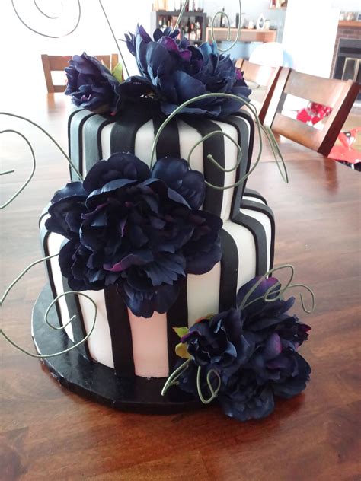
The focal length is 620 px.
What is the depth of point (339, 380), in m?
0.652
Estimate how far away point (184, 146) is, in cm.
55.6
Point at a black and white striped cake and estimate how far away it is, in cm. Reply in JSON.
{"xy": [196, 291], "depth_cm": 59.1}
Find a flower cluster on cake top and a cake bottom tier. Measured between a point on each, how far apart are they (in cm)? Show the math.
Flower cluster on cake top: pixel (160, 78), depth ~ 53.9 cm
Cake bottom tier: pixel (193, 301), depth ~ 59.5 cm
Gap in the image plane ~ 20.1 cm
Depth gap = 59.5 - 53.9 = 5.6 cm
Total distance = sqrt(gap in the image plane**2 + depth gap**2) = sqrt(20.1**2 + 5.6**2) = 20.9 cm
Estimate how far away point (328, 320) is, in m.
0.741
